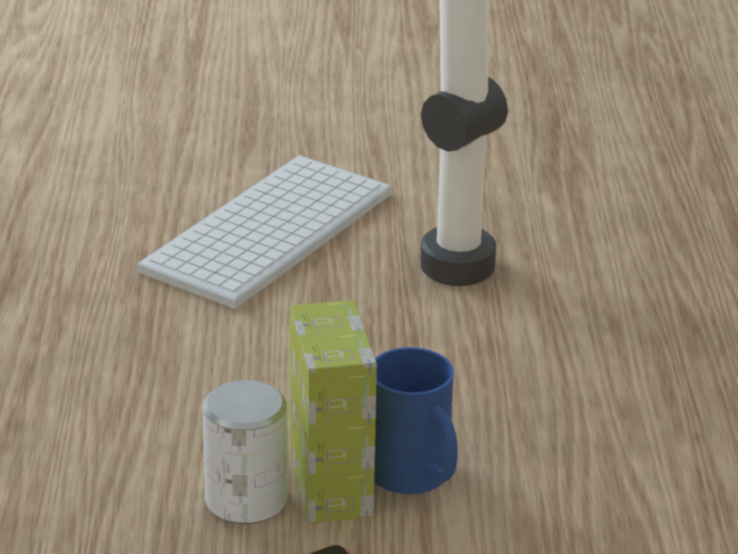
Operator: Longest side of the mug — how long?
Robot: 0.4 feet.
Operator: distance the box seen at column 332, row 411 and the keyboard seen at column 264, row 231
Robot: 1.7 feet.
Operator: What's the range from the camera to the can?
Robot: 5.9 feet.
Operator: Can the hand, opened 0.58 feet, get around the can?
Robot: Yep.
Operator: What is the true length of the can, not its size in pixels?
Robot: 0.4 feet.
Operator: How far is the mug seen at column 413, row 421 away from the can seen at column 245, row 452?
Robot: 0.5 feet.
